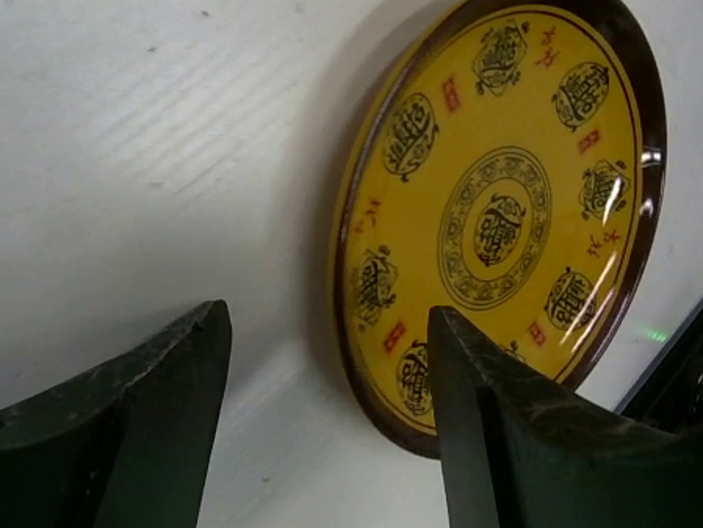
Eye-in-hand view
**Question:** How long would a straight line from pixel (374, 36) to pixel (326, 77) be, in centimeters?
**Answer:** Looks like 2 centimeters.

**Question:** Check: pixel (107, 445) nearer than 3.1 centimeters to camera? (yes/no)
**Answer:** no

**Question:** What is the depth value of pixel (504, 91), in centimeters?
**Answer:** 18 centimeters, roughly.

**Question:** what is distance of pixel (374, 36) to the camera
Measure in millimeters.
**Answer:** It's about 156 millimeters away.

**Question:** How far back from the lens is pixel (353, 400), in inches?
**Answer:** Approximately 7 inches.

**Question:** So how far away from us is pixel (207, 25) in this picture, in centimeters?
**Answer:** It's roughly 13 centimeters from the lens.

